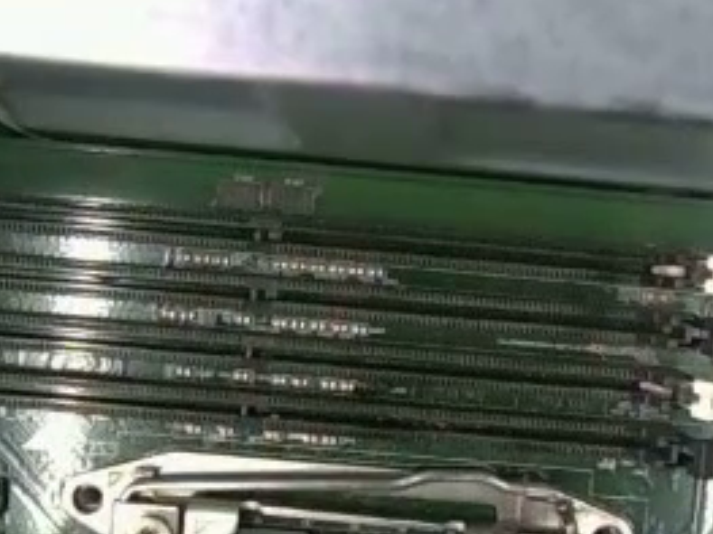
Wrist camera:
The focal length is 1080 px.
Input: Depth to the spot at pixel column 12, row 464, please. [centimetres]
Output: approx. 19.6 cm
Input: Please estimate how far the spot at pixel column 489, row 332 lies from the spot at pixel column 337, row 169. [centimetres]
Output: approx. 4.0 cm
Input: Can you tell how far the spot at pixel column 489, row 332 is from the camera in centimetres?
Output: approx. 19.2 cm
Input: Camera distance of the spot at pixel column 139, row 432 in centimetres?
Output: approx. 19.5 cm
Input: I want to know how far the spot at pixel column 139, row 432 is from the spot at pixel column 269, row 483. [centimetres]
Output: approx. 2.5 cm
